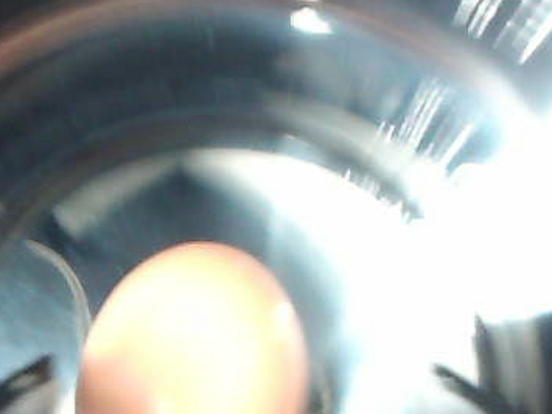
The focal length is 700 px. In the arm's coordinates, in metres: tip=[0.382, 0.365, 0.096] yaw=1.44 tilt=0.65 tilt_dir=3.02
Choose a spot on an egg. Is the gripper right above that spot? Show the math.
Egg: pixel (192, 388)
Going straight down, the gripper lands at: (237, 373)
Offset right in the image ~ -0.009 m
Offset up in the image ~ -0.004 m
Image right, in the arm's axes = (cos(yaw), sin(yaw)) = (cos(1.44), sin(1.44)) = (0.130, 0.991)
Image up, in the arm's axes = (-sin(yaw), cos(yaw)) = (-0.991, 0.130)
Move = offset right * image right + offset up * image up = -0.009 * (0.130, 0.991) + (-0.004) * (-0.991, 0.130) = (0.003, -0.009) m
Goal = tip + move = (0.382, 0.365) + (0.003, -0.009) = (0.385, 0.356) m
Distance to move = sqrt(0.003**2 + (-0.009)**2) = 0.009 m
Lined up (within 0.02 m)? 0.009 < 0.02, so yes
